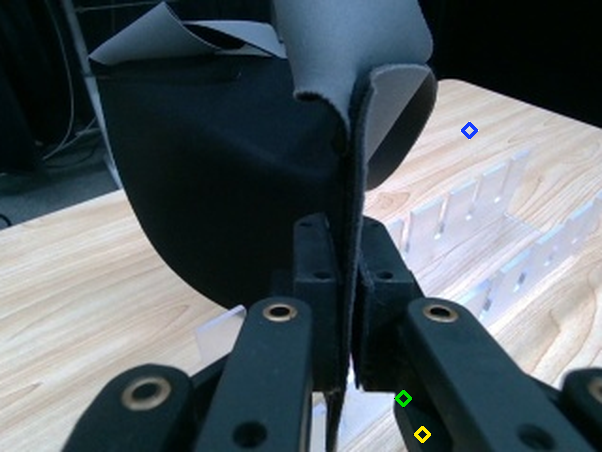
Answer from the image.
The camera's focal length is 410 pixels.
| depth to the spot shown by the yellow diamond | 2.7 in |
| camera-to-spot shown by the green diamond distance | 3.1 in |
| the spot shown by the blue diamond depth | 19.5 in |
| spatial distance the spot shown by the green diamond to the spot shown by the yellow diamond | 0.4 in |
